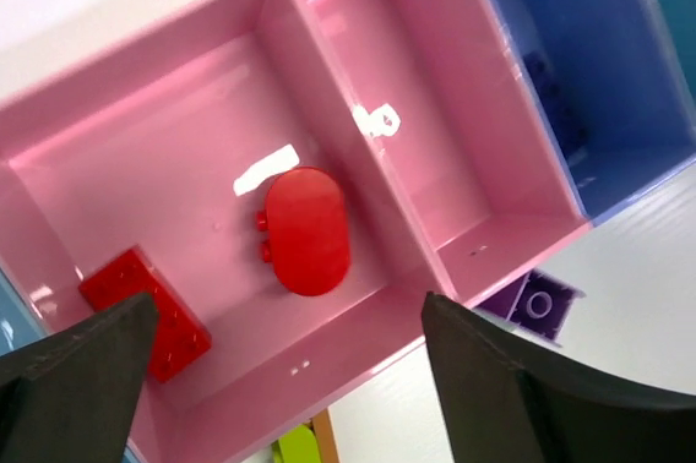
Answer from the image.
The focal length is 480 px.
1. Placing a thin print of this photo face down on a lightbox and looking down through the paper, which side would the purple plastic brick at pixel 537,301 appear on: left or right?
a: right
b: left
b
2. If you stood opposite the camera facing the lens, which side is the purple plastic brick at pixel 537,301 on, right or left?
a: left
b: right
a
